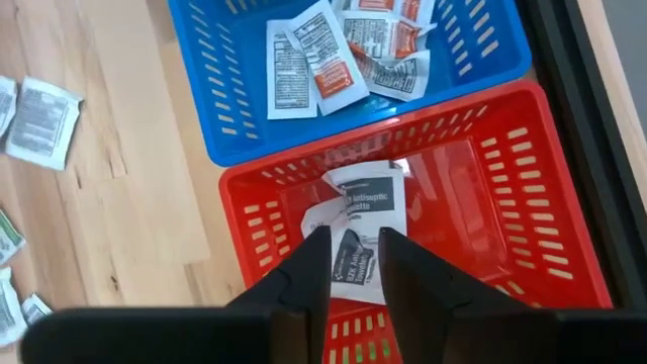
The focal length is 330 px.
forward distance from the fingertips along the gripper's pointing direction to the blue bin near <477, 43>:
89 millimetres
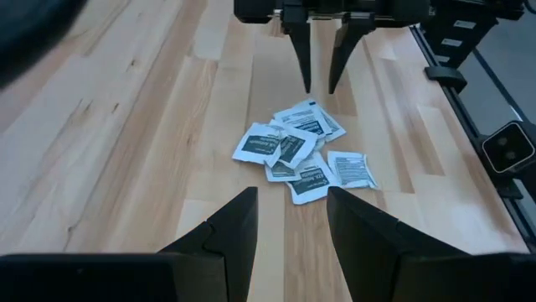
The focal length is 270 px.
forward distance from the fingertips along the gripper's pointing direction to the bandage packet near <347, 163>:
163 millimetres
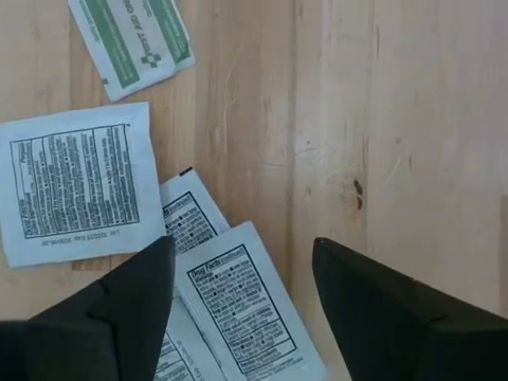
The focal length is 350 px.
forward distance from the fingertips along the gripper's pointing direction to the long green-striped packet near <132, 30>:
29 millimetres
